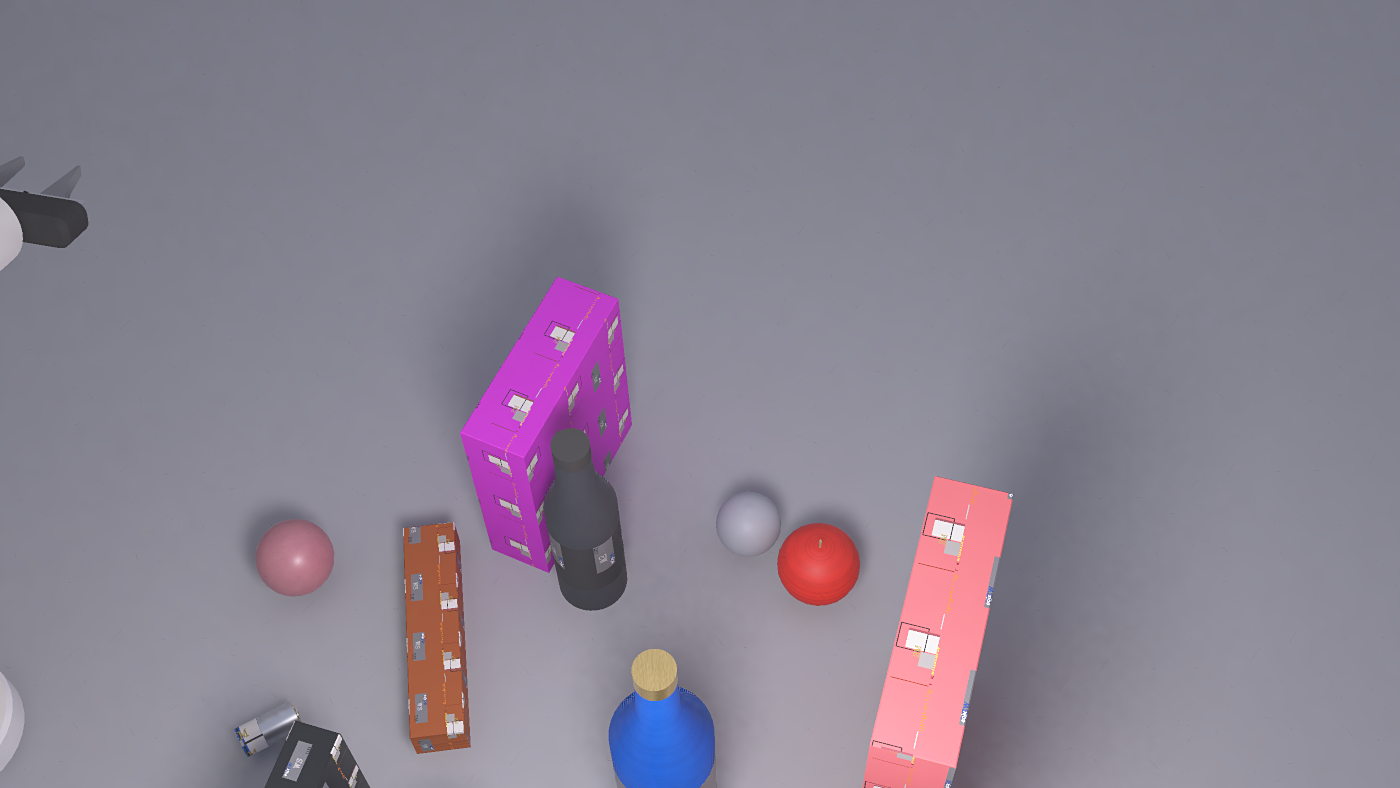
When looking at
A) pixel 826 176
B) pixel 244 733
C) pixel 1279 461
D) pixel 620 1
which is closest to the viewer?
pixel 244 733

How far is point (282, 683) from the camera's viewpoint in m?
1.44

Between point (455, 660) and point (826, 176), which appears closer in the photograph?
point (455, 660)

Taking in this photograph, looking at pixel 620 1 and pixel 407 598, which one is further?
pixel 620 1

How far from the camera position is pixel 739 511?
1.45 metres

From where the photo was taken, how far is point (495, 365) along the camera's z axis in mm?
1606

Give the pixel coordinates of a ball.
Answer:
(748, 524)

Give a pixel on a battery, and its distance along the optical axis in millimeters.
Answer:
[267,728], 1390 millimeters

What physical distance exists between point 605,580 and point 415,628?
16.4 cm

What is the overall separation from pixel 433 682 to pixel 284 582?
159 millimetres

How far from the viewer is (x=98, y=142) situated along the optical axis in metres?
1.77

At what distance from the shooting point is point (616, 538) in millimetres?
1391

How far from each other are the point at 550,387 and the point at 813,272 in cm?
39.9

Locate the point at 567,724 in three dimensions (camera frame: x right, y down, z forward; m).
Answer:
(-0.110, 0.276, 1.412)

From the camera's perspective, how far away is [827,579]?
1.42 metres

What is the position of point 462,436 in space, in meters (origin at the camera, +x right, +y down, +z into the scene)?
(-0.187, 0.033, 1.335)

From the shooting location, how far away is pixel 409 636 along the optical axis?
141.7 cm

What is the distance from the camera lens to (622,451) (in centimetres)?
155.3

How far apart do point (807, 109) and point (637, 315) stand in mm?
312
